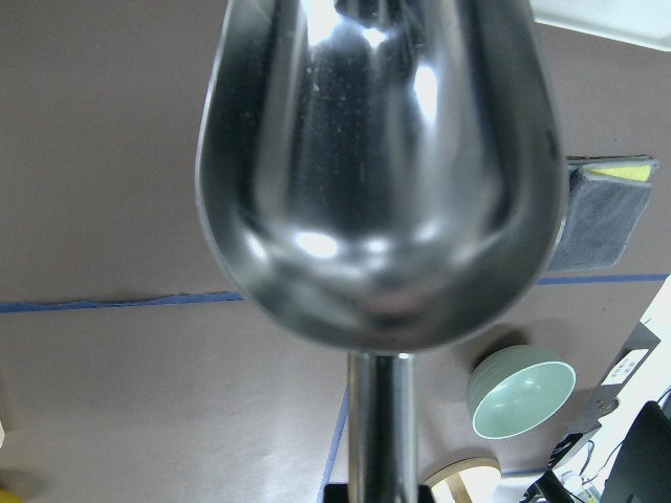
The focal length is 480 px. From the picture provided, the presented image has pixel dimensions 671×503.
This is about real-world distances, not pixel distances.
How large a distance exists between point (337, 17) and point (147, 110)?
0.729 feet

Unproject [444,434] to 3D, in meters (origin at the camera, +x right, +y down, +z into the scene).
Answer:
(0.147, 0.253, 0.665)

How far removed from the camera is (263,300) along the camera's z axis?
13.1cm

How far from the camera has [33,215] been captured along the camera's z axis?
0.34 m

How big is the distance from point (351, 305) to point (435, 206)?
0.04 m

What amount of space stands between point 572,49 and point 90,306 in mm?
436

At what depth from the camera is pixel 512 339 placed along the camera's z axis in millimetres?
583

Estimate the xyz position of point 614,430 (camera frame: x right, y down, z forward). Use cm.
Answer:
(60.6, 39.3, 105.4)

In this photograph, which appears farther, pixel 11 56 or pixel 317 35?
pixel 11 56

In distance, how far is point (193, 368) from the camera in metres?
0.46

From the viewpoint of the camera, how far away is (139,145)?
32.9cm

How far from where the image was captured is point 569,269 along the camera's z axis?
518 mm

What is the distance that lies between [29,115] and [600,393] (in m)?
0.86

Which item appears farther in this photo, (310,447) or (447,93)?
(310,447)

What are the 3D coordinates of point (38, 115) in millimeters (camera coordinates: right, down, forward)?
(-186, -84, 301)

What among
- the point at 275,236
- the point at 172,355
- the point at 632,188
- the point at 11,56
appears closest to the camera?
the point at 275,236

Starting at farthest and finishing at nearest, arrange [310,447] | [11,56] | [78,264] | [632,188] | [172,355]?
[310,447], [632,188], [172,355], [78,264], [11,56]

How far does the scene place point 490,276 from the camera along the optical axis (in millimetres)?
133

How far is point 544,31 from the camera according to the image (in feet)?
1.20

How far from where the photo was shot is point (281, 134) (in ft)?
0.43

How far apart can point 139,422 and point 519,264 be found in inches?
17.92

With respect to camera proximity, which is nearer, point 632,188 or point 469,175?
point 469,175

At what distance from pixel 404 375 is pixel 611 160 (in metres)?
0.45
